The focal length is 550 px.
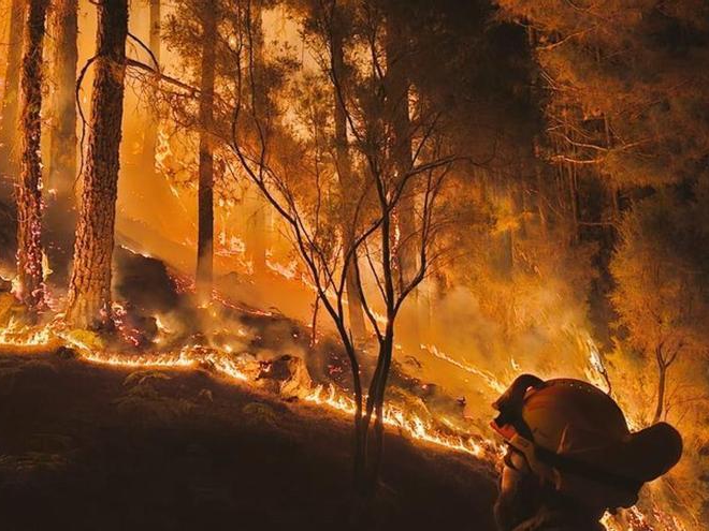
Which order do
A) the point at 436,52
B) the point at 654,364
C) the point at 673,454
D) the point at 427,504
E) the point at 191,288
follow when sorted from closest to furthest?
the point at 673,454 < the point at 427,504 < the point at 436,52 < the point at 654,364 < the point at 191,288

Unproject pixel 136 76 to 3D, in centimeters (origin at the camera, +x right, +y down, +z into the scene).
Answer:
(-405, -352, 997)

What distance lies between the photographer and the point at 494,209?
42.3 ft

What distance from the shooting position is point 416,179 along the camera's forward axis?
11.5 metres

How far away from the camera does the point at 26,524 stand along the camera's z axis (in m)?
4.08

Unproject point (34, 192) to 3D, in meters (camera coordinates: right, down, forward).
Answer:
(-6.29, -1.44, 10.45)

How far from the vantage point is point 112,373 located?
8196 mm

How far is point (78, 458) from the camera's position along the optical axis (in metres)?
5.19

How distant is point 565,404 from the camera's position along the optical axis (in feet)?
8.23

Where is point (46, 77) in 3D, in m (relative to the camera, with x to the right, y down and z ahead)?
(-6.18, -3.77, 10.66)

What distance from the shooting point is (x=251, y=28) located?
8.38 metres

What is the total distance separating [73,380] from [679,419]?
9385 mm

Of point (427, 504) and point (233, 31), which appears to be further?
point (233, 31)

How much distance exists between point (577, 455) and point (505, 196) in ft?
36.4

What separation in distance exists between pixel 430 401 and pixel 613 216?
537 centimetres

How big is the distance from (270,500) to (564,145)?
9.54 m

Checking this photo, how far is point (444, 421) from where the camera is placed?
11094mm

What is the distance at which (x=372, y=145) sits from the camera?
6945 mm

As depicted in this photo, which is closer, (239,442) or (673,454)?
(673,454)

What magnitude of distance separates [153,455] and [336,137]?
226 inches

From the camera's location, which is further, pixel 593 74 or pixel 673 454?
pixel 593 74

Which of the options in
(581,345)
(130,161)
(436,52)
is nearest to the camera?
(436,52)

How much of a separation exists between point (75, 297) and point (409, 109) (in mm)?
6911
